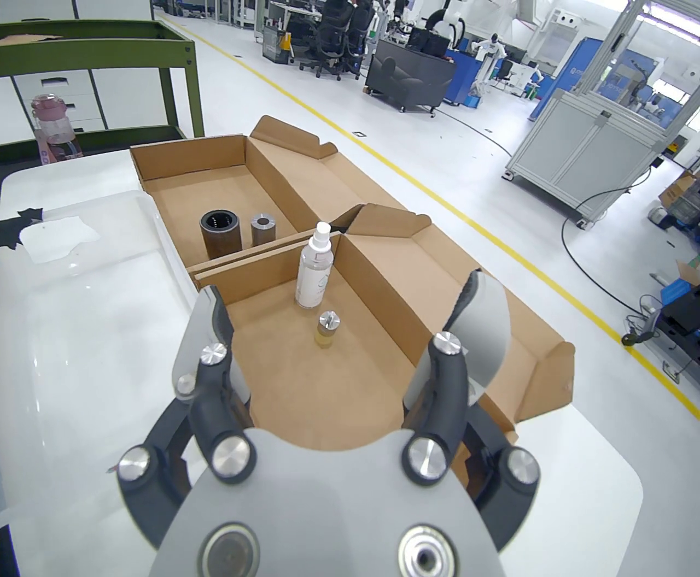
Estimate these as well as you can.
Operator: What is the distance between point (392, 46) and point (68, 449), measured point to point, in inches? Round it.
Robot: 165 inches
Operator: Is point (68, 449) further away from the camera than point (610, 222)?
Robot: nope
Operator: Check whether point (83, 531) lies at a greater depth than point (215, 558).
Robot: yep
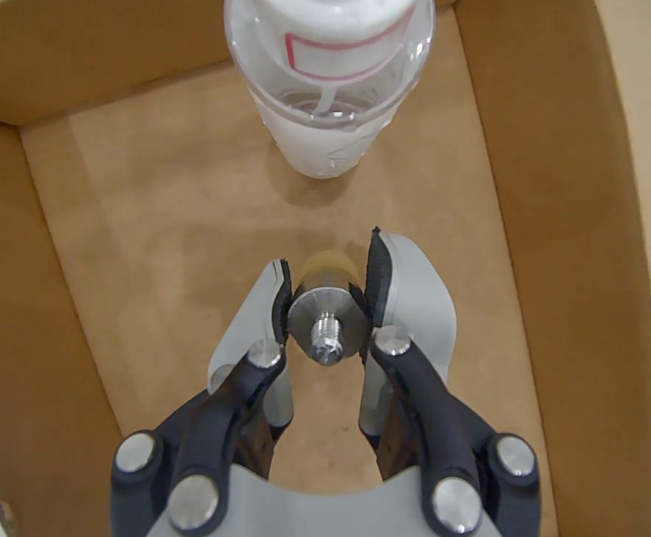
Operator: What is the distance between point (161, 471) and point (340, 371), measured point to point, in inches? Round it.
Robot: 4 inches
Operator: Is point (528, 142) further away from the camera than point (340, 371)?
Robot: nope
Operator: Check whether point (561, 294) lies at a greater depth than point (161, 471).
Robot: yep
